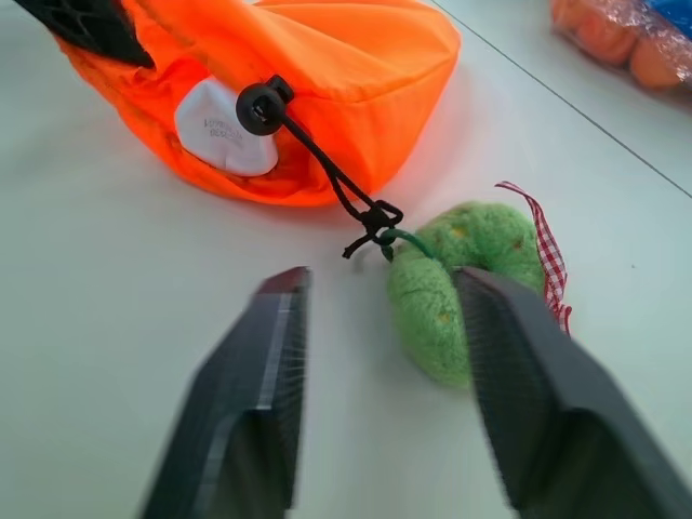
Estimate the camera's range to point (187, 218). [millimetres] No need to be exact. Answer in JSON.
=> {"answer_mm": 181}
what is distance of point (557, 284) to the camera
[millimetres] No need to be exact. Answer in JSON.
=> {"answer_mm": 167}
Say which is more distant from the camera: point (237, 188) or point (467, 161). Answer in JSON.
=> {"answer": "point (467, 161)"}
